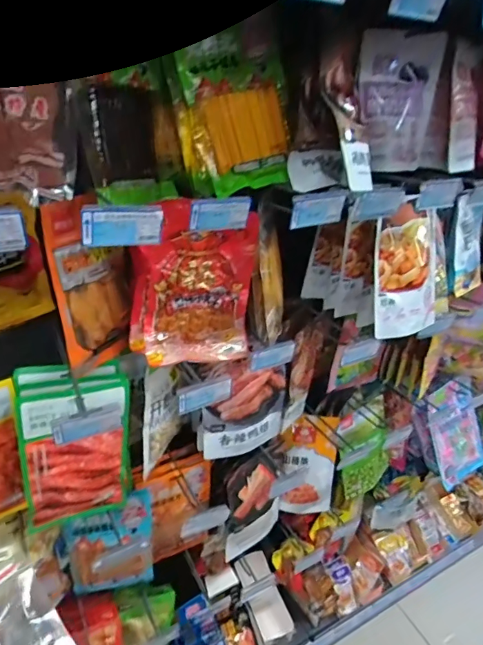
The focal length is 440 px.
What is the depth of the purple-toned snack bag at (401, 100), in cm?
78.6
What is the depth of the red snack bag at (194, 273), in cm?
68.4
